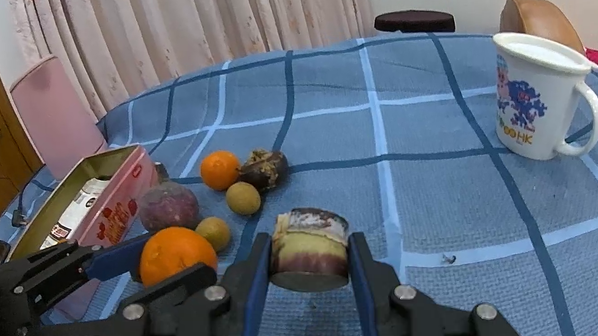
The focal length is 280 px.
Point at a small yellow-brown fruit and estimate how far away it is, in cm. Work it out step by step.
Location: (242, 195)
Edge pixels: (231, 185), (254, 212)
Size in pixels = √((254 − 231)² + (212 − 185)²) = 35 px
Real size ≈ 2.8 cm
Distance from the camera = focal length × real size ÷ size in pixels = 280 × 2.8 ÷ 35 = 22.4 cm
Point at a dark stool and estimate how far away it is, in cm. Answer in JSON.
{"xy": [412, 20], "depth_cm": 163.3}
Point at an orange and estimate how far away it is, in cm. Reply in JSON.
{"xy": [171, 250], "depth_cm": 12.9}
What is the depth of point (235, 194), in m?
0.208
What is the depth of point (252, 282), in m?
0.084
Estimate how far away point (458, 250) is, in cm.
14.8
